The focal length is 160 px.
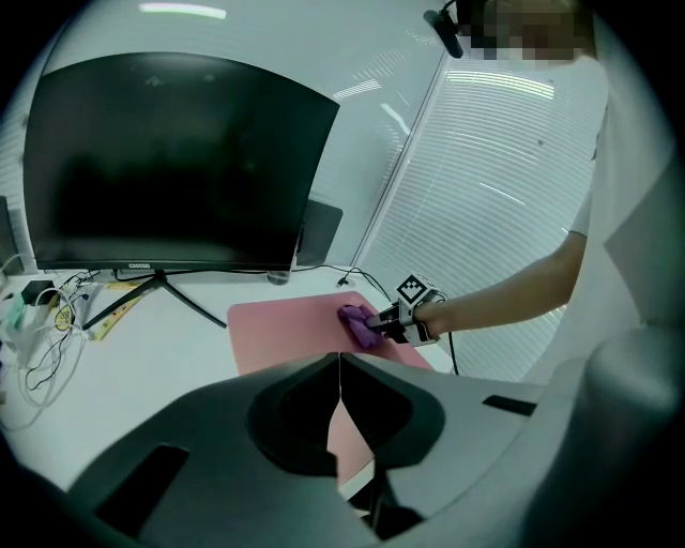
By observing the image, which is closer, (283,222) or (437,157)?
(283,222)

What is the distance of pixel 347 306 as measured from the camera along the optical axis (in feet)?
1.540

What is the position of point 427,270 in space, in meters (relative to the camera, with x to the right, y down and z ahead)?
(0.340, -0.015, 0.586)

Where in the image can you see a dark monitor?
[162, 162]

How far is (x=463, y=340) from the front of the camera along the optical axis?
474 millimetres

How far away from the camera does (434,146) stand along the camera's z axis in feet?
1.679

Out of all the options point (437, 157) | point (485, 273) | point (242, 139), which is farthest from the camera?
point (437, 157)

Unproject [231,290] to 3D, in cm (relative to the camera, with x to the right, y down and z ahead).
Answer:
(-28.5, 4.3, 38.0)

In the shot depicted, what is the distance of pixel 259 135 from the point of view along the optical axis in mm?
194

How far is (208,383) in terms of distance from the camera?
0.188 metres

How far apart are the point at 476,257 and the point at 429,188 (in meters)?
0.320

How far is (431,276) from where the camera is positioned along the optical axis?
1.882ft

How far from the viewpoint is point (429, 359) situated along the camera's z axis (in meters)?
0.427

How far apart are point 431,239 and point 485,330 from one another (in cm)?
38.1

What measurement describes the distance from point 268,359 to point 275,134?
39.7cm

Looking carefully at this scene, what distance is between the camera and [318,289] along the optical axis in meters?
0.538

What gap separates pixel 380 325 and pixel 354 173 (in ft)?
1.752

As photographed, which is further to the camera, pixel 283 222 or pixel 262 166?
pixel 283 222
